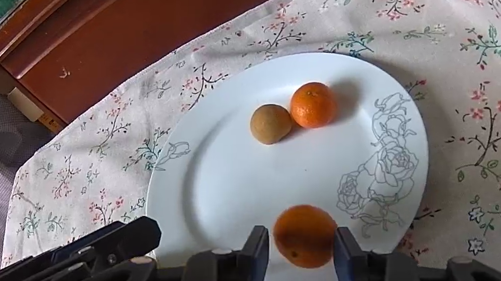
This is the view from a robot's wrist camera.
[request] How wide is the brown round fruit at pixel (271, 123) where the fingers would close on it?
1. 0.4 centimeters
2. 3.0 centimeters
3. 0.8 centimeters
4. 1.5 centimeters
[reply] 2
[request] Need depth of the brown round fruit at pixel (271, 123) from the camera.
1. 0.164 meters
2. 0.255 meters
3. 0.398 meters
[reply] 2
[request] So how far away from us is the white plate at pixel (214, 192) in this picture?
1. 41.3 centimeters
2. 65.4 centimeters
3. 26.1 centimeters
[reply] 3
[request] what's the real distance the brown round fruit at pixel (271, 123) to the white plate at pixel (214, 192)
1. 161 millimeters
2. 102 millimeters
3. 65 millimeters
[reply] 3
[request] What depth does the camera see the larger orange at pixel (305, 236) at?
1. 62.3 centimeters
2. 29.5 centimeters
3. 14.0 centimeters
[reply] 3
